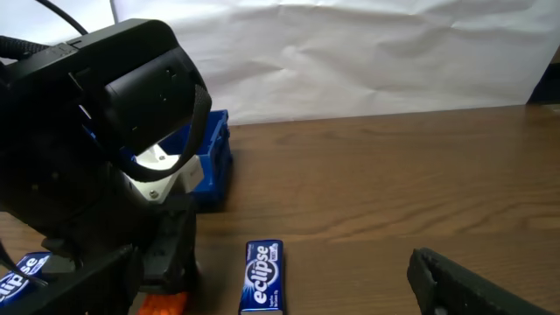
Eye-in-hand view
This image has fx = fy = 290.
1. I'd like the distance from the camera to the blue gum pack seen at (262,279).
approx. 10.3 in
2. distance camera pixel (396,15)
approx. 20.0 in
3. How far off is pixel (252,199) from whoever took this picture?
approx. 15.7 in
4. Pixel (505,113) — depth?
approx. 22.7 in
